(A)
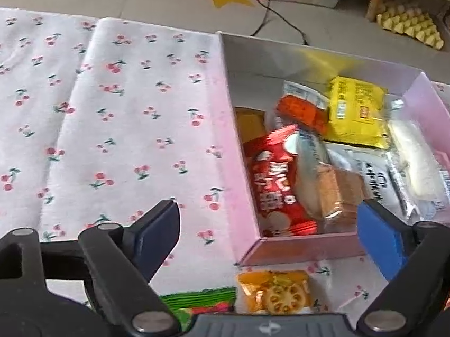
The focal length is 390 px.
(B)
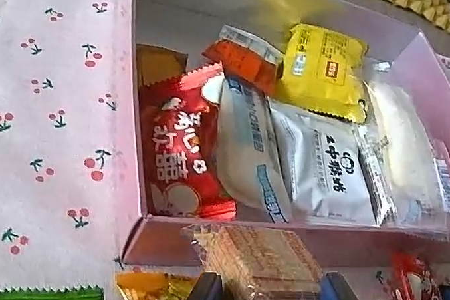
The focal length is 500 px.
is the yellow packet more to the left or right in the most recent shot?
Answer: right
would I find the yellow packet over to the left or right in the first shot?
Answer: right
